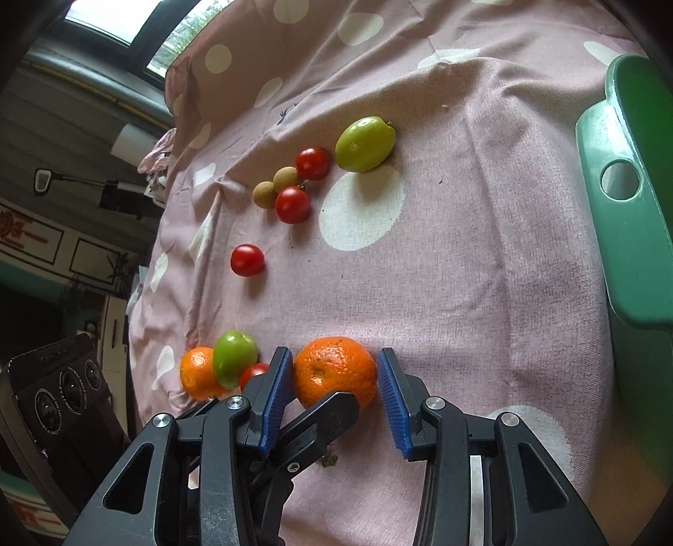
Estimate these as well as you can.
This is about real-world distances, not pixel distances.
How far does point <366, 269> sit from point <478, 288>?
7 cm.
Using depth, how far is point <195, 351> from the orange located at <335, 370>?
14 cm.
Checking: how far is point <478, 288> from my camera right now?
11 cm.
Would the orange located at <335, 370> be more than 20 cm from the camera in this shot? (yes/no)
No.
